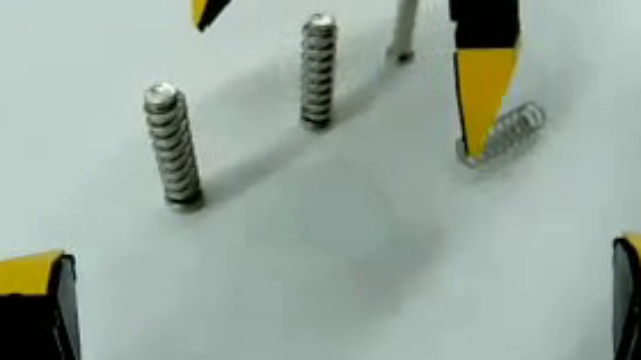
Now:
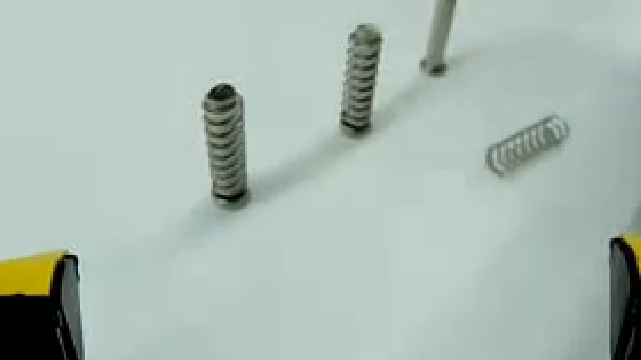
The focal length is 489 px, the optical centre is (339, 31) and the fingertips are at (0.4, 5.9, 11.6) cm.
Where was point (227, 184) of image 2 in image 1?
[179, 188]
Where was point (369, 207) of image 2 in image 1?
[331, 206]
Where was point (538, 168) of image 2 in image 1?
[513, 159]
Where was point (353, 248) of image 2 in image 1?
[315, 251]
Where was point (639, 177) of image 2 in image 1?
[625, 165]
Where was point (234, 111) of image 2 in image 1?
[176, 111]
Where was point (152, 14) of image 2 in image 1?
[114, 13]
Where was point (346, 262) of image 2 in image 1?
[308, 265]
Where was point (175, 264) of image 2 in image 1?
[138, 268]
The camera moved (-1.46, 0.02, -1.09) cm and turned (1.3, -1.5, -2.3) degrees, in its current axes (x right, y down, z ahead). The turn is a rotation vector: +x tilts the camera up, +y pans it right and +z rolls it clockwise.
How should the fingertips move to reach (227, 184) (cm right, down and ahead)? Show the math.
In image 1: (179, 188)
Lens distortion: too large to triangulate
Depth ≈ 19.4 cm
Right of the camera ≈ -4.7 cm
Down from the camera ≈ 6.4 cm
Offset = (right, down, depth) - fingertips = (-4.7, 6.4, 19.4) - (0.4, 5.9, 11.6) = (-5.1, 0.5, 7.8) cm
Would the fingertips close on that exact spot? no
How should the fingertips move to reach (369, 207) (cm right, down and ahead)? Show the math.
In image 1: (331, 206)
Lens distortion: small
Corrected for the turn = (331, 206) rotated by (-1.3, 1.5, 2.3) degrees = (336, 218)
Disparity in x = 336 - 369 = -33 px
Pixels from centre = 336 - 339 = -3 px
Depth = (focal length · move right - pixels from centre · move ahead) / disparity = (489 · (-1.46) - (-3) · (-1.09)) / (-33) = (-713.94 - 3.27) / (-33) = -717.21 / (-33) = 21.7 cm
Right of the camera ≈ 1.4 cm
Down from the camera ≈ 8.2 cm
Offset = (right, down, depth) - fingertips = (1.4, 8.2, 21.7) - (0.4, 5.9, 11.6) = (1.0, 2.3, 10.1) cm
Would the fingertips close on that exact spot? no
